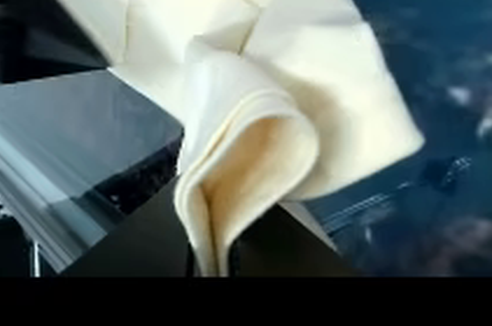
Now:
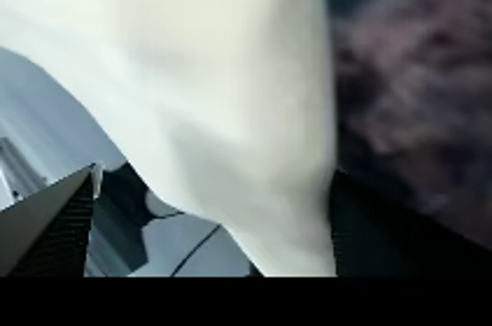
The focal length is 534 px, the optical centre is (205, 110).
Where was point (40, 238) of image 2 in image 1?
on the gripper
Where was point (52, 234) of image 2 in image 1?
on the gripper
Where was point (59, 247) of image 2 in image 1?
on the gripper
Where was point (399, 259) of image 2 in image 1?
on the gripper
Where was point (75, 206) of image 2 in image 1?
on the gripper
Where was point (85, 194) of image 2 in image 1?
on the gripper
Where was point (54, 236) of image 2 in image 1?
on the gripper
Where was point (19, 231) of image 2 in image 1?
on the gripper
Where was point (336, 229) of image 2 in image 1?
on the gripper
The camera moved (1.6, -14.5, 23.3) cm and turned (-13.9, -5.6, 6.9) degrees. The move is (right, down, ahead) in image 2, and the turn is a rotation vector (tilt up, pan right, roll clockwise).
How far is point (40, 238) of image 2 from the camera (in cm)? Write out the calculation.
In image 1: it moves with the camera, so can't triangulate
Depth ≈ 12.2 cm
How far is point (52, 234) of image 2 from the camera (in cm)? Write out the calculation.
In image 1: it moves with the camera, so can't triangulate
Depth ≈ 12.9 cm
